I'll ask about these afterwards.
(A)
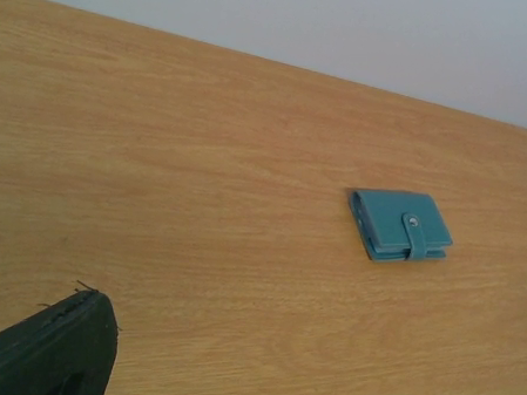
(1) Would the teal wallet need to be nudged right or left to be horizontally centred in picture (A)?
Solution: Left.
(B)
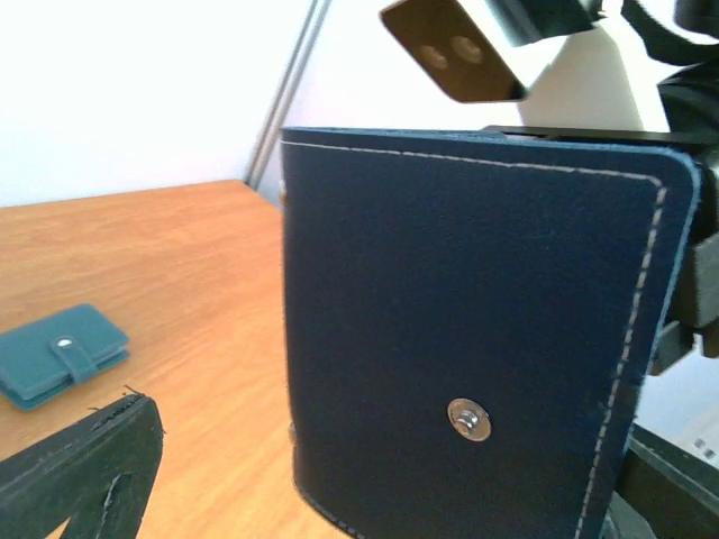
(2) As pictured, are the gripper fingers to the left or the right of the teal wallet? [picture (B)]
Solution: Right.
